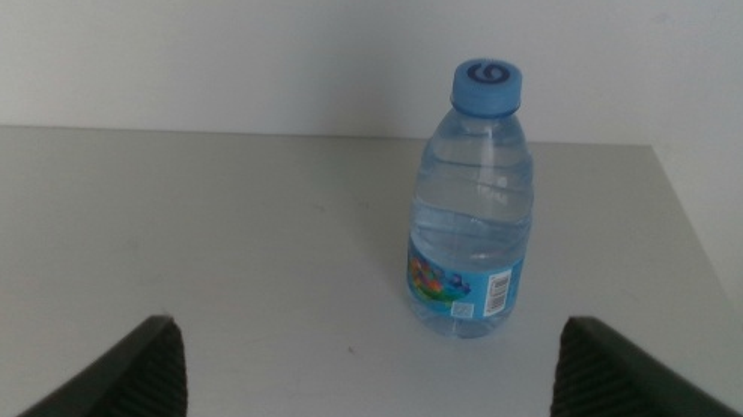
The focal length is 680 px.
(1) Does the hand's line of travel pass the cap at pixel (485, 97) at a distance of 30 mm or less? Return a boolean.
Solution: false
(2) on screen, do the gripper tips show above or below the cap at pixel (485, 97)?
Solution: below
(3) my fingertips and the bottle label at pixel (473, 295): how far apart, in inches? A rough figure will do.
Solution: 10 in
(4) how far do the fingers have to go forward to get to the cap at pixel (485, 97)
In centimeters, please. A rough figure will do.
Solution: 22 cm
